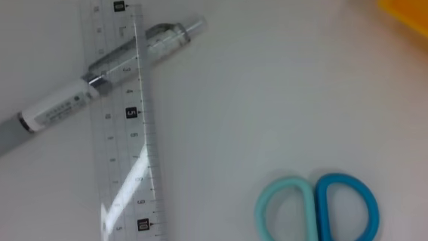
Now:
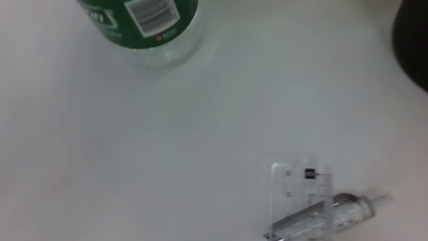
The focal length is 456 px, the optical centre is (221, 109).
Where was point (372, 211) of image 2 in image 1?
[187, 36]
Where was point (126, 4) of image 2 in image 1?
out of view
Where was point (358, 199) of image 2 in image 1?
[172, 26]
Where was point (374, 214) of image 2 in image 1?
[189, 40]
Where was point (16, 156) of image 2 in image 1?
out of view
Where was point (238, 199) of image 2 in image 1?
[54, 49]
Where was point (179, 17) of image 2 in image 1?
out of view
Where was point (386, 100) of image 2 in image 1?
out of view
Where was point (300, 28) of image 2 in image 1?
out of view
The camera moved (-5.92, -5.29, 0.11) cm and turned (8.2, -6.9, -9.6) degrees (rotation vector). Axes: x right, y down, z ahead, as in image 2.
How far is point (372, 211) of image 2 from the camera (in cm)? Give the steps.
Match in image 1: (187, 36)
Lens distortion: small
With the camera's turn undone = (187, 36) rotated by (-8.2, 6.9, 9.6) degrees = (249, 102)
Parallax in x = 249 - 372 = -123 px
Pixels from centre = 249 - 221 = 28 px
Depth = (focal length × move right - pixels from centre × move ahead) / parallax = (456 × (-5.92) - 28 × 0.11) / (-123) = (-2699.52 - 3.08) / (-123) = -2702.6 / (-123) = 22.0 cm
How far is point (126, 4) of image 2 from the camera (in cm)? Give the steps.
Match in image 1: out of view, so can't triangulate
Estimated depth ≈ 20.0 cm
